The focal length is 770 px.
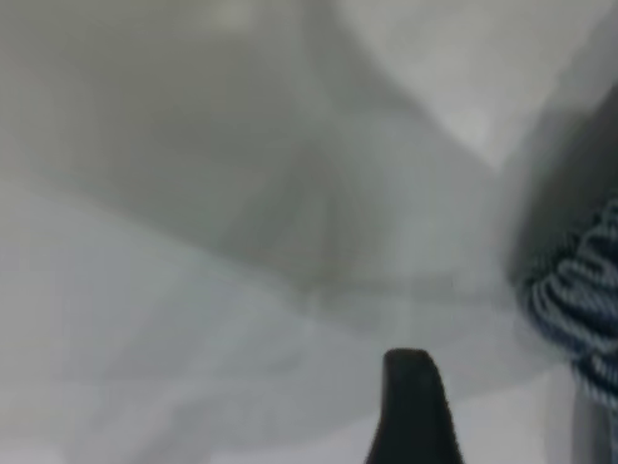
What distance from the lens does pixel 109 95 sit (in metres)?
0.127

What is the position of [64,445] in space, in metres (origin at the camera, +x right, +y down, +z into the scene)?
(-0.049, 0.043, 0.155)

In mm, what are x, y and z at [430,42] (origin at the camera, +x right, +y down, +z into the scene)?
(22, -35, 141)

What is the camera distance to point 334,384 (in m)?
0.169

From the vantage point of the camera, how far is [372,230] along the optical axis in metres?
0.154

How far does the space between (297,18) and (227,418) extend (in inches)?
3.36

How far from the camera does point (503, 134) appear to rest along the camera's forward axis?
0.505ft

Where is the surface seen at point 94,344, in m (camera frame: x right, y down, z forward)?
(-0.041, 0.021, 0.147)

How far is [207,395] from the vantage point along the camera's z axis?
0.527 ft

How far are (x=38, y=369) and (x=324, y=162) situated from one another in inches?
2.62

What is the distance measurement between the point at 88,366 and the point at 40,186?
0.039 metres

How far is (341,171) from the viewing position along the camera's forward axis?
0.483 ft

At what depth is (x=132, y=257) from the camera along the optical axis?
141mm

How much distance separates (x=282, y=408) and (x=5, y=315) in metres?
0.062

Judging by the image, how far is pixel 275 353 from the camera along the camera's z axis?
161 mm

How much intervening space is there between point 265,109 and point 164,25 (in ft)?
0.075

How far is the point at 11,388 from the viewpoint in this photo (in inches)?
5.71
